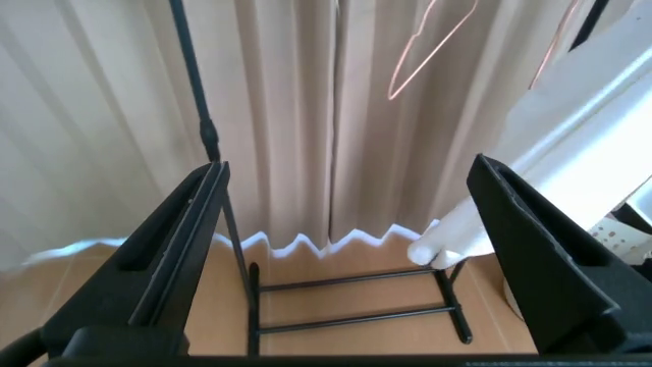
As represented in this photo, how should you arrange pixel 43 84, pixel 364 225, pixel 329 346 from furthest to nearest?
pixel 364 225 > pixel 329 346 > pixel 43 84

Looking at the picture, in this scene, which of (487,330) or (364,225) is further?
(364,225)

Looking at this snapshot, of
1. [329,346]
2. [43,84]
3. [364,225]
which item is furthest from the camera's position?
[364,225]

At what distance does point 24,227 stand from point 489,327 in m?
1.77

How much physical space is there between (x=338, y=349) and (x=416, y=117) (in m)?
0.83

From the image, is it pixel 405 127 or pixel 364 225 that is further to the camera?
pixel 364 225

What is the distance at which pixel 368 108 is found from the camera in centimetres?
103.6

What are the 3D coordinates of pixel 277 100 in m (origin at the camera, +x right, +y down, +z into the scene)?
(-0.128, -0.229, 0.952)

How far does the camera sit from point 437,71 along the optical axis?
38.66 inches

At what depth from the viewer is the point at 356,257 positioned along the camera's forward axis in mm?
1438

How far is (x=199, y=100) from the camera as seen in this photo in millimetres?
608

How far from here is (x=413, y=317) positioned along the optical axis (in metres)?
1.25

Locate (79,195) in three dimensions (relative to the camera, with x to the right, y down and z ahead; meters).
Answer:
(-0.865, 0.050, 1.191)

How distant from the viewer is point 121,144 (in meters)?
1.04

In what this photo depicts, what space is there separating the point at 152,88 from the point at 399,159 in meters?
0.80

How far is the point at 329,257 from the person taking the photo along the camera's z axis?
4.712 ft

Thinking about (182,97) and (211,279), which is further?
(211,279)

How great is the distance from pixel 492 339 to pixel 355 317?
496 millimetres

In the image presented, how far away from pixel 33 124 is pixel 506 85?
1418 mm

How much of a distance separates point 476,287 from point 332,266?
582mm

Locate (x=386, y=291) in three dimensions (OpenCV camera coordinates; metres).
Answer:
(0.251, 0.432, 1.326)

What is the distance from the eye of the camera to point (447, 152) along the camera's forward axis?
115.6cm

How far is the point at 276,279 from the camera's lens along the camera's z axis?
1356 mm
